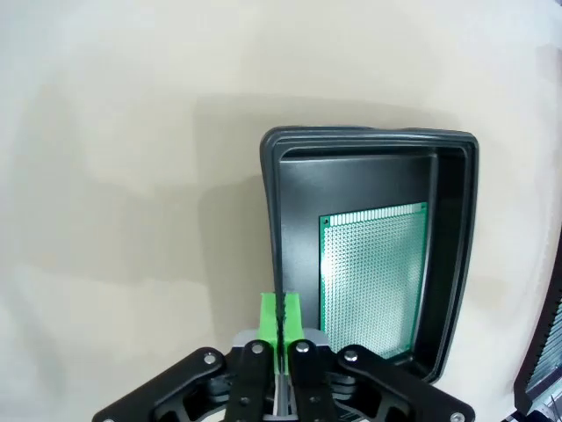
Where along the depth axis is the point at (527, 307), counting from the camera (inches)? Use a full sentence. Along the camera's viewing axis, the point at (527, 307) is 10.5 in out.
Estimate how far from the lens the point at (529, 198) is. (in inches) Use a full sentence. The point at (529, 198) is at a depth of 8.9 in.
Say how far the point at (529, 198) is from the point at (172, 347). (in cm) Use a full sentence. distance from the point at (529, 198) to the point at (172, 347) is roughly 31.6 cm
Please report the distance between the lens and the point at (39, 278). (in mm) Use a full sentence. The point at (39, 278) has a depth from the camera of 148 mm.
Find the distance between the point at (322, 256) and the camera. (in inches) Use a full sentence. The distance between the lens and the point at (322, 256) is 6.7 in.
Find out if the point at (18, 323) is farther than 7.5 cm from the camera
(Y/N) Y
